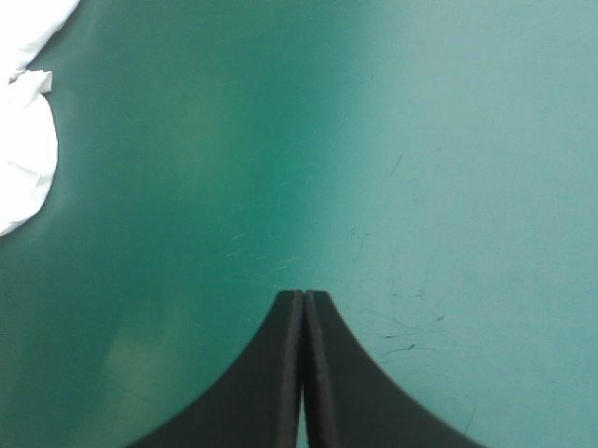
Prompt: If I'm looking through this camera, how far away is the point at (483, 85)? Answer in a sentence.
Response: It's roughly 45.1 cm from the lens.

Prompt: Depth to the bare teal-green cover at (420, 140), please. Tell me briefly.
Response: Roughly 44.0 cm from the viewpoint.

Prompt: The point at (262, 274) is how far from the bare teal-green cover at (420, 140)? Tell me briefly.
Response: Around 19.6 cm, point to point.

Prompt: How far is the point at (111, 336) from where the picture was taken? Tell me briefly.
Response: Approximately 41.9 cm.

Prompt: Depth check: is the point at (246, 149) in front of the point at (491, 206) from the camera's point of view? Yes or no?
Response: No

Prompt: Estimate the distance that separates the point at (483, 85) and the point at (491, 206). Answer in a sentence.
Response: That's roughly 12.8 cm.

Prompt: Give the 3D distance separating the point at (522, 170) and the point at (27, 293). Answer in a sentence.
Response: It's about 47.8 cm.

